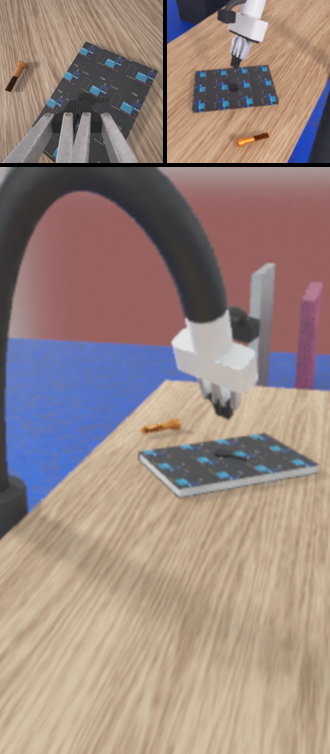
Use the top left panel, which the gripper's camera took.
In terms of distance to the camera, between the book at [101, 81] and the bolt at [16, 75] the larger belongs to the bolt.
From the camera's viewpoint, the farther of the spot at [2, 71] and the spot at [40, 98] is the spot at [2, 71].
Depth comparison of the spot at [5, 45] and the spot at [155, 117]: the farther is the spot at [5, 45].
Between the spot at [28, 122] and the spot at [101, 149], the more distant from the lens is the spot at [28, 122].
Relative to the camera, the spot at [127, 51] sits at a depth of 18.2 cm.
